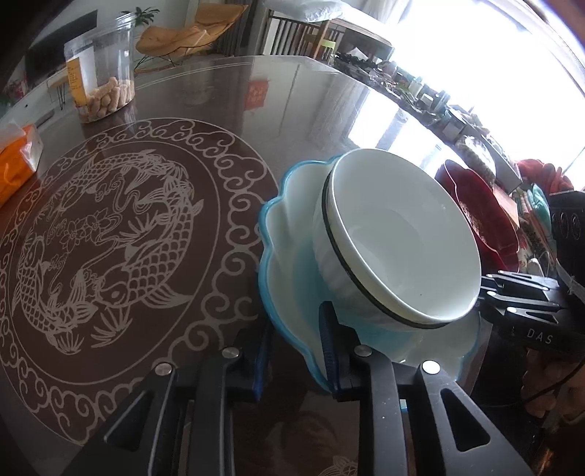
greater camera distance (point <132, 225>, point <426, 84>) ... Point <426, 84>
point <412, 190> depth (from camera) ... 5.5 inches
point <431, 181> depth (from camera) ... 5.3 inches
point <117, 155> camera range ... 6.7 inches
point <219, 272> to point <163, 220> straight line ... 2.5 inches
